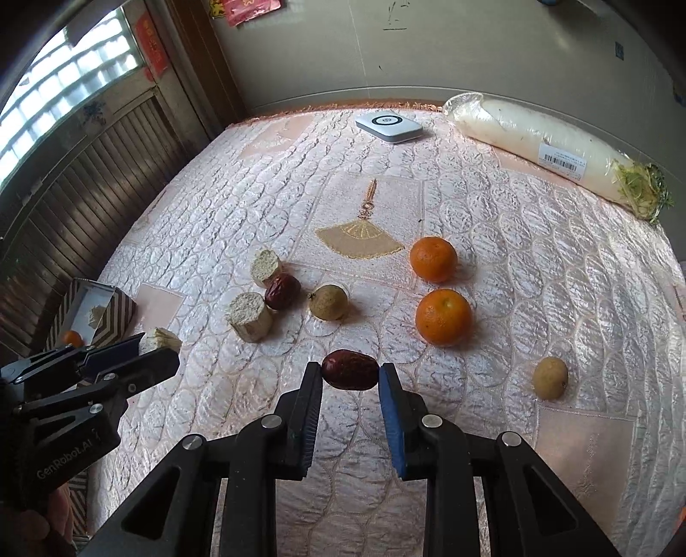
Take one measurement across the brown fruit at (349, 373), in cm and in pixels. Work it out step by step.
True size ≈ 1.9 cm
Edge pixels: (348, 389), (351, 350)
Apparent size = √((351 - 348)² + (389 - 350)²) = 39 px
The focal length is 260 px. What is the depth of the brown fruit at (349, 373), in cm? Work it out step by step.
Distance = focal length × true size / apparent size = 260 × 1.9 / 39 = 12.7 cm
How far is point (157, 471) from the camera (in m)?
0.049
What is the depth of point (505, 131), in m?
0.214
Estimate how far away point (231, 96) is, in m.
0.535
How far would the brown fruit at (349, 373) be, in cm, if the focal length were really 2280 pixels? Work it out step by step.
Distance = focal length × true size / apparent size = 2280 × 1.9 / 39 = 111.1 cm
